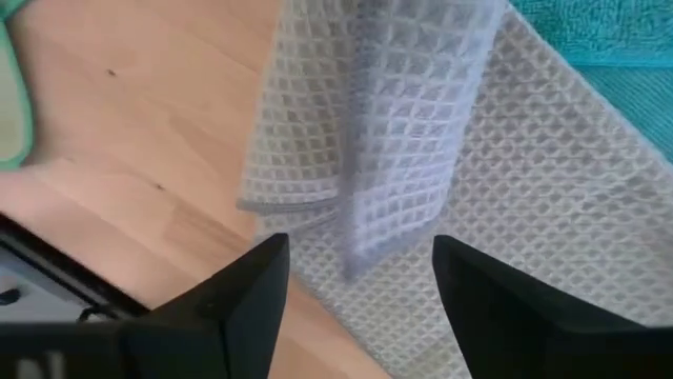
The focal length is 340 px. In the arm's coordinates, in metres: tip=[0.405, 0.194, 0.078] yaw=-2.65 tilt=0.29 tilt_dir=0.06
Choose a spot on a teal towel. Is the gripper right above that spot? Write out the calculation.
Teal towel: pixel (611, 35)
Going straight down, the gripper lands at: (394, 188)
Error right in the picture ≈ 0.093 m
Error up in the picture ≈ 0.075 m
Picture right, in the arm's axes = (cos(yaw), sin(yaw)) = (cos(-2.65), sin(-2.65)) = (-0.882, -0.472)
Picture up, in the arm's axes = (-sin(yaw), cos(yaw)) = (0.472, -0.882)
Move = error right * picture right + error up * picture up = 0.093 * (-0.882, -0.472) + 0.075 * (0.472, -0.882) = (-0.047, -0.110) m
Target = tip + move = (0.405, 0.194) + (-0.047, -0.110) = (0.358, 0.084) m
Length of the move = sqrt((-0.047)^2 + (-0.110)^2) = 0.120 m
Lined up (within 0.02 m)? 0.120 >= 0.02, so no
